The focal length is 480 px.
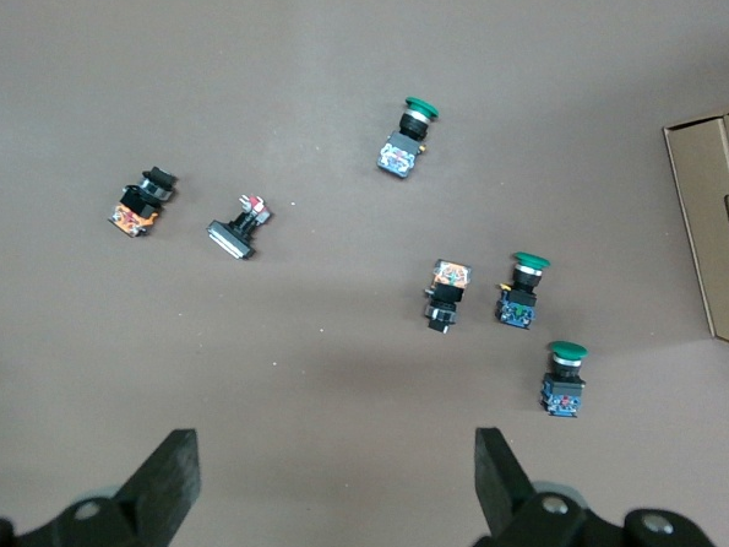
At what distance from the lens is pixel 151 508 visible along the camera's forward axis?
0.120m

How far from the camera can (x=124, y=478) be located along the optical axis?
0.571 m

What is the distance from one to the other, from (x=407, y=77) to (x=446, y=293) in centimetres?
23.6

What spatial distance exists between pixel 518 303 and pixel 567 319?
0.243 feet

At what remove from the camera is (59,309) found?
54.7 centimetres

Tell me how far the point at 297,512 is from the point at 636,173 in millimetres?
551

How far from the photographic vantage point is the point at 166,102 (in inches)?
20.36

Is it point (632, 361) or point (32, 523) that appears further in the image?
point (32, 523)

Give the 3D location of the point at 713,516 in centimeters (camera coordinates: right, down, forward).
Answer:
(41.3, 28.8, 55.3)

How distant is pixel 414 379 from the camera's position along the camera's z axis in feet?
1.788

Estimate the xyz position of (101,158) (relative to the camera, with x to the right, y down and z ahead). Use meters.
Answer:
(-0.293, -0.128, 0.526)

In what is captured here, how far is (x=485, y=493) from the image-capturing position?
0.137m

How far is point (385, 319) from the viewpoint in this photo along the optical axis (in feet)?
1.765

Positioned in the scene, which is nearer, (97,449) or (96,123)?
(96,123)

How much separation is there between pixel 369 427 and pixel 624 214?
0.375m

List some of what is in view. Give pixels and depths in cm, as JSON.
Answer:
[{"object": "cardboard box", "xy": [717, 229], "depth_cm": 47.0}, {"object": "small orange-and-black block", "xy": [139, 205], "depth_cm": 50.2}, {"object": "brown desk", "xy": [304, 101], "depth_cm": 51.3}, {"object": "white-faced black button", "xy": [237, 229], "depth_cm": 50.8}]

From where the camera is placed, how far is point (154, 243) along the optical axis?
53.5cm

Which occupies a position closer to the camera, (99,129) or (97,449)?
(99,129)
